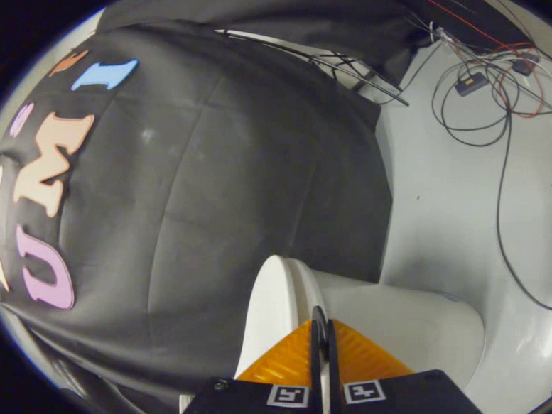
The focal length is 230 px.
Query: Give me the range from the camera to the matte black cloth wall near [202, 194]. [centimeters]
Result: 54 centimeters.
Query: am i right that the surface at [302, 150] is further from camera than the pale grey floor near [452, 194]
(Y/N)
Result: Y.
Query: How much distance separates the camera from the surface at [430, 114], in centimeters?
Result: 49 centimeters.
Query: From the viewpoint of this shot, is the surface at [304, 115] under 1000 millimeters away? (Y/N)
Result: Y.
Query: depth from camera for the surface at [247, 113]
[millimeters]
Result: 571 millimeters.
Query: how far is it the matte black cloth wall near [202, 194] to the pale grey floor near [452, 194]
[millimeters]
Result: 564 millimeters.
